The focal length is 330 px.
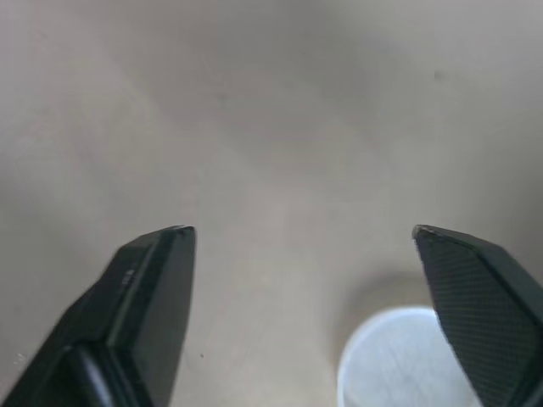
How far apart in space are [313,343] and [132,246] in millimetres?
108

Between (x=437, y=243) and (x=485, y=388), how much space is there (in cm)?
3.5

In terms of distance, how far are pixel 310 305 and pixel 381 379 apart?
4.8 cm

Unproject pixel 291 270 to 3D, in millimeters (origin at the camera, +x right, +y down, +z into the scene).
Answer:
(8, 30, 150)

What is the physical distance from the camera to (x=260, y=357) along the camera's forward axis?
0.484 ft

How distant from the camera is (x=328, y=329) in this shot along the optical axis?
0.152 m

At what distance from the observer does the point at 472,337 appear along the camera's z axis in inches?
2.91

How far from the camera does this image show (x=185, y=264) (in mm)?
86

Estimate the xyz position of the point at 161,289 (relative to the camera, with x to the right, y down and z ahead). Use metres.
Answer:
(-0.022, 0.017, 0.066)

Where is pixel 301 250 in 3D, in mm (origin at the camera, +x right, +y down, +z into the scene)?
(13, 21, 150)

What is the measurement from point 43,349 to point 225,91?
11.7 cm

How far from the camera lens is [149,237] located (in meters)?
0.078

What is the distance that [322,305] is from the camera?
0.152 meters

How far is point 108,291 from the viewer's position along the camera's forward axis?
0.061 meters

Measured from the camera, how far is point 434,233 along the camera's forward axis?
3.63 inches

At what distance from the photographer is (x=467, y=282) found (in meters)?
0.075
